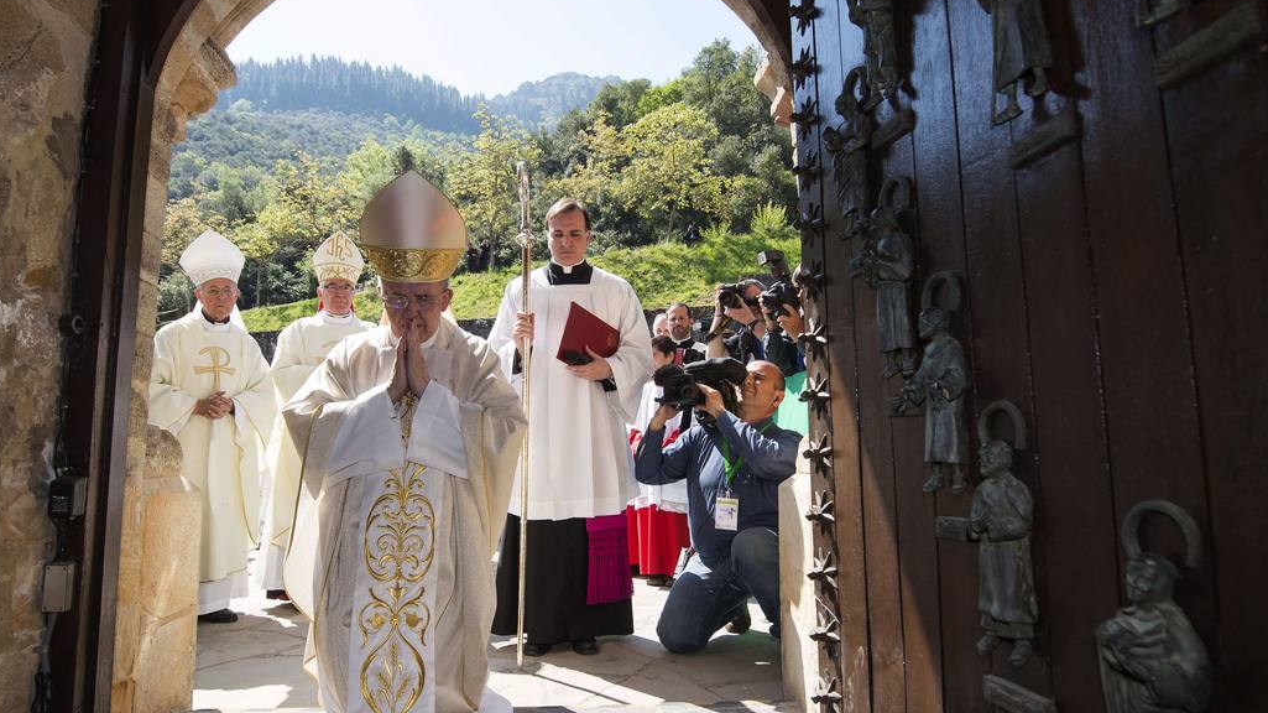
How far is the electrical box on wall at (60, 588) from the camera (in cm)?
231.8
